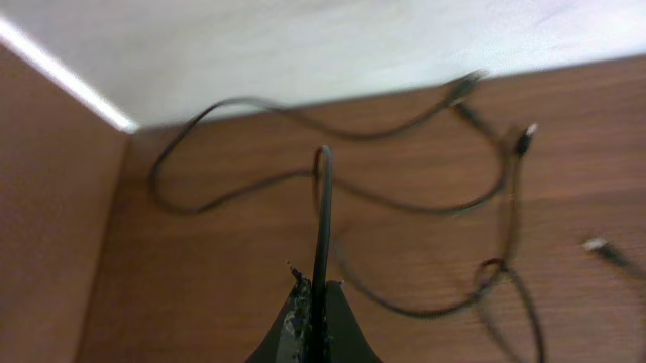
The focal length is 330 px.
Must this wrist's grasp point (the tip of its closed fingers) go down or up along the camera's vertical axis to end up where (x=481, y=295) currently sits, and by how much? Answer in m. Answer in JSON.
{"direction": "down", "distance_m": 0.062}

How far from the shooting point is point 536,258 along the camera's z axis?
28.0 centimetres

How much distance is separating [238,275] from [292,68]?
0.705 ft

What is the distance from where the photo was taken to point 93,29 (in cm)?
28.0

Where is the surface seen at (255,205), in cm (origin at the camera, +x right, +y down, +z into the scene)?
(-7.2, 2.4, 34.6)

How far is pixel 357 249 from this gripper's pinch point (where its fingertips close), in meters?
0.218

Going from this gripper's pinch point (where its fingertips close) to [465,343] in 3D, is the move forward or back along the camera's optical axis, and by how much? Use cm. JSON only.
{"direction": "forward", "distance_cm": 16.7}

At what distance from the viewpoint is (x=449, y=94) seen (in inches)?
14.33

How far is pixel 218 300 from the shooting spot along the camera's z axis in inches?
12.21

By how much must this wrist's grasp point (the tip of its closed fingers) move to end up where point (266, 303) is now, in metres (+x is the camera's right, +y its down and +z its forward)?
(-0.051, 0.078, 0.207)

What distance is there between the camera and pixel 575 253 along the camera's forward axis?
27.7 centimetres

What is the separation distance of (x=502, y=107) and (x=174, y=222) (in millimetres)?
373

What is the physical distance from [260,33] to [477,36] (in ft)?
0.680

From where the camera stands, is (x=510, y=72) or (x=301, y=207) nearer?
(x=301, y=207)

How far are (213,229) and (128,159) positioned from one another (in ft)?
0.514

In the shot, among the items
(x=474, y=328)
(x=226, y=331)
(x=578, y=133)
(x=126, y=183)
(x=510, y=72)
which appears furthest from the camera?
(x=126, y=183)

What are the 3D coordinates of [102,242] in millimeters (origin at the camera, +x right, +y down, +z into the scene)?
(-241, 66, 354)

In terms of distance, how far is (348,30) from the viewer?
0.980ft

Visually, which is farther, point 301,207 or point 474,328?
point 301,207

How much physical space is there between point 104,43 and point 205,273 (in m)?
0.233

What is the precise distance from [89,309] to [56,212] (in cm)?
10.3

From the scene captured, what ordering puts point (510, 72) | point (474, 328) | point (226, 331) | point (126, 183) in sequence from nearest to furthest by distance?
point (474, 328)
point (226, 331)
point (510, 72)
point (126, 183)

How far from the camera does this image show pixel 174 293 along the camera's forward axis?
0.320 meters

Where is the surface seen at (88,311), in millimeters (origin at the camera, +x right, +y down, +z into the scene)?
(-236, 129, 325)

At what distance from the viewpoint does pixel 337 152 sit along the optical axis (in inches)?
14.06

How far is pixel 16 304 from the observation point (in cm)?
26.2

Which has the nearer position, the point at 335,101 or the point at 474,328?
the point at 474,328
